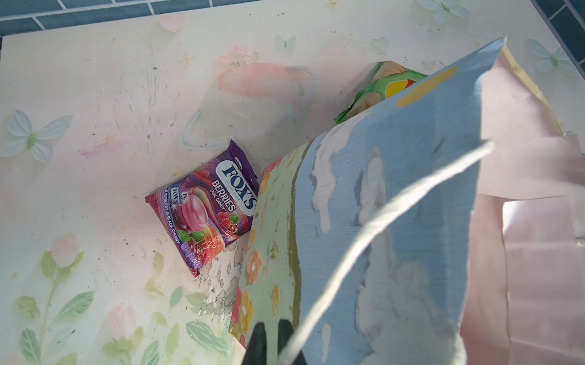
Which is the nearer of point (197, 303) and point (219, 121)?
point (197, 303)

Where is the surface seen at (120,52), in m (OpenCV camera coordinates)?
(-0.328, -0.231, 0.429)

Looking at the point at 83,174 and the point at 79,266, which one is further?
the point at 83,174

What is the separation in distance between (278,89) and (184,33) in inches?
8.67

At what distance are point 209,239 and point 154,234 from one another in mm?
97

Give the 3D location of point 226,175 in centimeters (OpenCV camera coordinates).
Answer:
(-10.3, -0.9, 35.6)

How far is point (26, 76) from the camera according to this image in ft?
1.284

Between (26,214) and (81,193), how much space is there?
81 mm

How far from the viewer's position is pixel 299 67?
0.466 metres

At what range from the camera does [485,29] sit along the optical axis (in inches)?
21.93

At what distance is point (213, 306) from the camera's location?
1.057 feet

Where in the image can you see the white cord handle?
(380, 226)

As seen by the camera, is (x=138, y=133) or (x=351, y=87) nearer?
(x=138, y=133)

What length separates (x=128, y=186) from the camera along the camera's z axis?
1.169 ft

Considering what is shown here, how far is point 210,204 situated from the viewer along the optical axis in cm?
33.2

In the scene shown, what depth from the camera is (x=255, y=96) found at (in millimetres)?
434

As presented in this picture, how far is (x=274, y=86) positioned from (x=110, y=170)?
1.022ft

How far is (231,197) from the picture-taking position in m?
0.341
